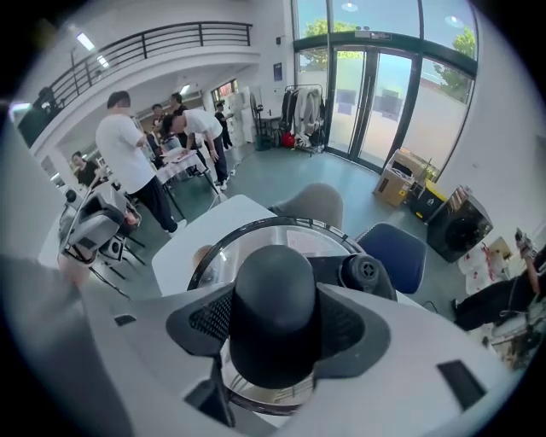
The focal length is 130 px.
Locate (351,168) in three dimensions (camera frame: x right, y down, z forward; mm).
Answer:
(1814, -1280, 2726)

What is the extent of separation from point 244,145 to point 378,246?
15.974 ft

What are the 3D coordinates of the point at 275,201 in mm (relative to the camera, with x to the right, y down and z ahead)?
(-9, -346, 2142)

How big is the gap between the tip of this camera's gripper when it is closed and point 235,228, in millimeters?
582

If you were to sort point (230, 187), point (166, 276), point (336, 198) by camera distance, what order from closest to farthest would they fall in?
point (166, 276) → point (336, 198) → point (230, 187)

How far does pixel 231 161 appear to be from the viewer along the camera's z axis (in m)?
3.300

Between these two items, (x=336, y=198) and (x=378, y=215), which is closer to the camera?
(x=336, y=198)

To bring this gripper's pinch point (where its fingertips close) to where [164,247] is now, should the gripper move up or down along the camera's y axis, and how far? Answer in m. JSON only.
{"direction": "down", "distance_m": 0.090}

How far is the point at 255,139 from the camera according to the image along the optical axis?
12.917 feet

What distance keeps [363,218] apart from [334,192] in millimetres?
1415

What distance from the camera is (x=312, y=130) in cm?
290.9

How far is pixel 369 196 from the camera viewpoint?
2.082 meters

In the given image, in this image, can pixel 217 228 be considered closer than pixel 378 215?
Yes

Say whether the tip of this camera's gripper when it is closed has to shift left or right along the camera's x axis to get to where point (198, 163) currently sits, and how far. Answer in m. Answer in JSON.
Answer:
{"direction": "left", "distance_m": 1.163}

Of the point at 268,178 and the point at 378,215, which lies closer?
the point at 378,215

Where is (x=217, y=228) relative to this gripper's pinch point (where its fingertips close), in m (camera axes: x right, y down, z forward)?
(-0.309, -0.017, 0.555)

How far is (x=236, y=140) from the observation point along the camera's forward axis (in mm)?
4542

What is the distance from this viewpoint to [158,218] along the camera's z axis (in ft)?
4.451

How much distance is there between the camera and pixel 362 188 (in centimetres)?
224.4

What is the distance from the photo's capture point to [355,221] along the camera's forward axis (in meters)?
1.771

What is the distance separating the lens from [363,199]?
205.2 centimetres

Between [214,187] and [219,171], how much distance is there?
288mm

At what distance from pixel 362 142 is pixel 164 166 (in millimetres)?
3934

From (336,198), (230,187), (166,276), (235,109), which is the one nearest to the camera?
(166,276)

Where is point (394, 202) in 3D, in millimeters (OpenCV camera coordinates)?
(2149, -344, 1836)

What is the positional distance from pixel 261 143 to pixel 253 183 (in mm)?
2259

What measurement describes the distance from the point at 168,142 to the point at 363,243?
3.554 meters
